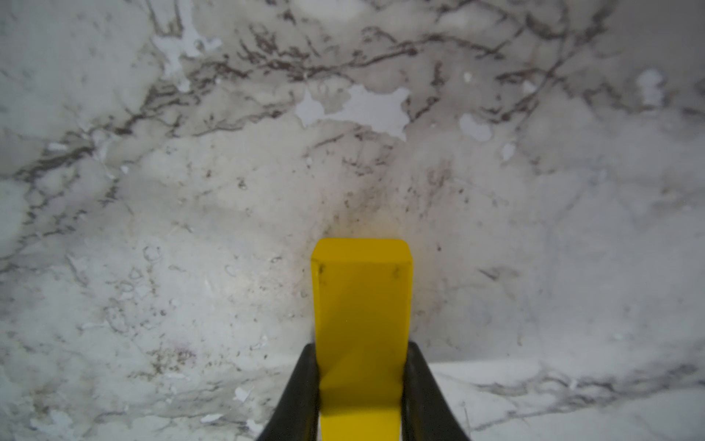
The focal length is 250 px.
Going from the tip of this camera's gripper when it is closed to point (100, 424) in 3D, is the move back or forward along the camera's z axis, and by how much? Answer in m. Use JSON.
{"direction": "forward", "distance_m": 0.023}

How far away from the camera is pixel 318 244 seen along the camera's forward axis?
79 millimetres

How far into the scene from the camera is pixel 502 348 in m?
0.096

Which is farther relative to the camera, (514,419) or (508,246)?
(514,419)

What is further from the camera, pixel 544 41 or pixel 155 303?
pixel 155 303

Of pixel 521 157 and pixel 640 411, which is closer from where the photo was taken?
pixel 521 157

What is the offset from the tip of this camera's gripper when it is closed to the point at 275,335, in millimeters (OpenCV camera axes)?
(-32, -7, 3)

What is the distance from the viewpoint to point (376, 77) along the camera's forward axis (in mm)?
69

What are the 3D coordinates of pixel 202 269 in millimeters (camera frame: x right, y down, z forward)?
(-55, 17, 90)

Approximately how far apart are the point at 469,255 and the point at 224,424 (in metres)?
0.130

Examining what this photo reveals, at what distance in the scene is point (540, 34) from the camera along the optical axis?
0.065 m

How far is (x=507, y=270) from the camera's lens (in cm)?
8.6

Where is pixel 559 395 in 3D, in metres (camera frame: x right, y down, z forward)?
(0.085, 0.068, 0.102)

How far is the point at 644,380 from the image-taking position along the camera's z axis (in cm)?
9.8

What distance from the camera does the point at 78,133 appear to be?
0.077 m

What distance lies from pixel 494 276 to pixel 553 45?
0.214 feet

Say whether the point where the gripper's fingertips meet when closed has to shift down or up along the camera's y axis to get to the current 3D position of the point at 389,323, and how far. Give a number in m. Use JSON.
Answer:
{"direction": "up", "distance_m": 0.022}

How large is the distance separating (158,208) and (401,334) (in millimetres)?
89

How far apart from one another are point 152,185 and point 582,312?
15.6 centimetres

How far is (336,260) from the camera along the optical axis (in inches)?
2.71

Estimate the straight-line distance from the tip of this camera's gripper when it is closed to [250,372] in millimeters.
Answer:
47

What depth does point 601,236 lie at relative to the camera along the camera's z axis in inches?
3.17

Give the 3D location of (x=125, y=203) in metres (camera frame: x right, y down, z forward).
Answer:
(-0.078, -0.005, 0.084)

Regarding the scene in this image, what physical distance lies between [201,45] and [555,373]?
0.534 feet
